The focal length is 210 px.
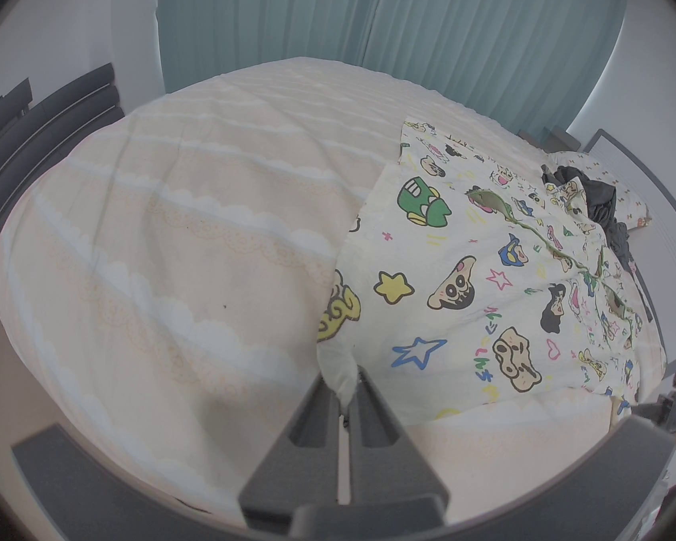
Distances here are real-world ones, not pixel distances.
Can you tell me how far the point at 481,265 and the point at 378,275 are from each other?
3.35 inches

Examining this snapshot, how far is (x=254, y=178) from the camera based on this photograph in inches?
6.24

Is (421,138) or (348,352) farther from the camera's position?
(421,138)

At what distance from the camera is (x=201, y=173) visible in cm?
15.2

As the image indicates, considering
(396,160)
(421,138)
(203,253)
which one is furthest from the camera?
(421,138)

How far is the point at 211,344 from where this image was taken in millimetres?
90

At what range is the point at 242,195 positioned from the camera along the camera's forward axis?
14.5 centimetres

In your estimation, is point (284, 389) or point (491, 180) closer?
point (284, 389)

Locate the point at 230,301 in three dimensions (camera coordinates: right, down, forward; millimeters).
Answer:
(-57, 17, 103)

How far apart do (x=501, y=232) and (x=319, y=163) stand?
0.608 ft

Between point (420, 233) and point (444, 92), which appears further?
point (444, 92)

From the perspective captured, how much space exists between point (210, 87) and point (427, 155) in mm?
487

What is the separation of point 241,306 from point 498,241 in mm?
201

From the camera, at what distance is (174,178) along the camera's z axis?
0.145 m

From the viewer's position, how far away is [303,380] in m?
0.090

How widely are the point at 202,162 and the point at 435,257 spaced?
219 millimetres

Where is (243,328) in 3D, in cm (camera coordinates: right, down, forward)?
(-4.7, 2.9, 9.8)

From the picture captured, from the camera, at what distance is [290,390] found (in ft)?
0.286

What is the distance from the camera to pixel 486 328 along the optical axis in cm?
10.8

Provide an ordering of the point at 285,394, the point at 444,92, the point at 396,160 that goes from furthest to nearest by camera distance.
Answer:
the point at 444,92 > the point at 396,160 > the point at 285,394

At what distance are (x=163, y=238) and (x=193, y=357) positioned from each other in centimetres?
8.3

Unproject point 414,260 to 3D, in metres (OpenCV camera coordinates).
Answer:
(0.049, -0.006, 0.127)

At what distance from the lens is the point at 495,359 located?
0.318ft
